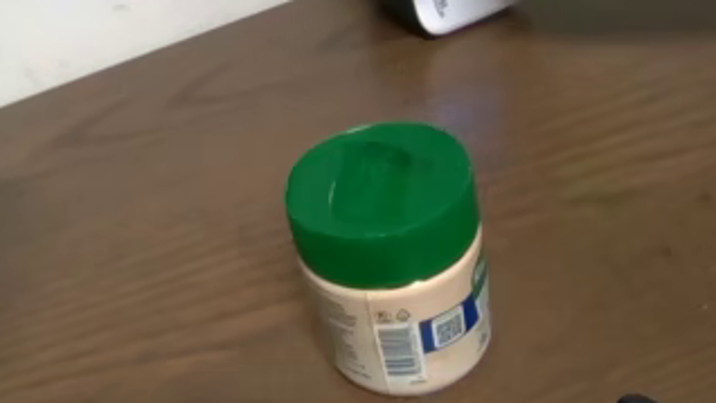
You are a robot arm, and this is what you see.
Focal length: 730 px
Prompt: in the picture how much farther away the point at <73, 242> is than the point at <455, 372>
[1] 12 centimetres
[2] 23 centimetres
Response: 1

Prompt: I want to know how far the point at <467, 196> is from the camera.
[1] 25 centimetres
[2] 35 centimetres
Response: 1

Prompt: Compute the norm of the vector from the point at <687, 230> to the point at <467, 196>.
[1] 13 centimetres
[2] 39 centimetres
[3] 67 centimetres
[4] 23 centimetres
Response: 1

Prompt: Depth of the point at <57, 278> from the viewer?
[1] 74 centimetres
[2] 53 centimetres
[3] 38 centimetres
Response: 3

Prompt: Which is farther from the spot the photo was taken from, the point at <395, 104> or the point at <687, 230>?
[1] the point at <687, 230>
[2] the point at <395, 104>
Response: 2

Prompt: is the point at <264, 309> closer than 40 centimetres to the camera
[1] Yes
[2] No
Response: 1

